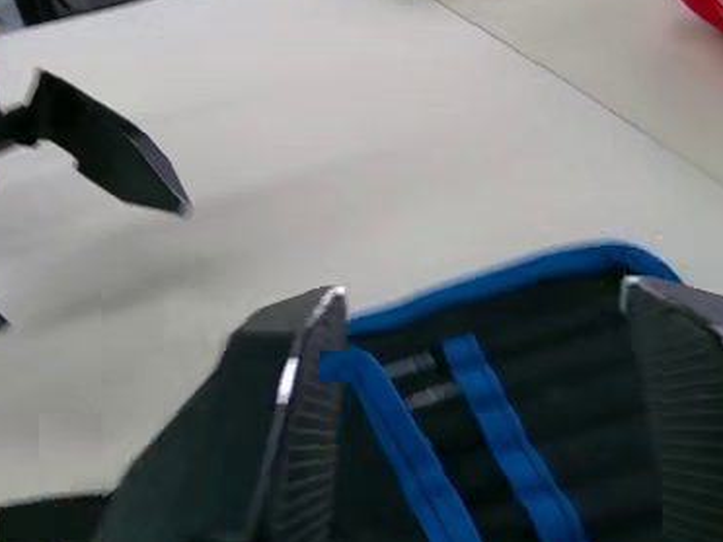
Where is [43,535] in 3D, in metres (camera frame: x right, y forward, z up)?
(-0.089, 0.223, -0.074)

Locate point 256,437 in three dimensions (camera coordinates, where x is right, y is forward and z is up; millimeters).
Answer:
(-9, 67, -14)

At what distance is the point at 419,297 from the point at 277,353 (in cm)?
20.1

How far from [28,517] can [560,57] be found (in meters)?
0.363

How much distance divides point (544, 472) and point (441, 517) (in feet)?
0.101

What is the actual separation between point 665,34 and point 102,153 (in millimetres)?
342

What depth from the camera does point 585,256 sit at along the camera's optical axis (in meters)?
0.282

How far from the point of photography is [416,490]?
208 mm

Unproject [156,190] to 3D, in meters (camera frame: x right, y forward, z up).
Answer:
(-0.071, 0.273, 0.028)

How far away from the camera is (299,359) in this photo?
75mm

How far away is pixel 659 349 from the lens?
87 mm

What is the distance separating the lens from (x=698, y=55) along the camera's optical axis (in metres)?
0.422

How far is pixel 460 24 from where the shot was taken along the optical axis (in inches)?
20.43

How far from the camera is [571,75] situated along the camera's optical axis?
424mm

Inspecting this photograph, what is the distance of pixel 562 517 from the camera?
0.636 feet

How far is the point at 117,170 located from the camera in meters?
0.280

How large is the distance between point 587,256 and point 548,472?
0.102 meters
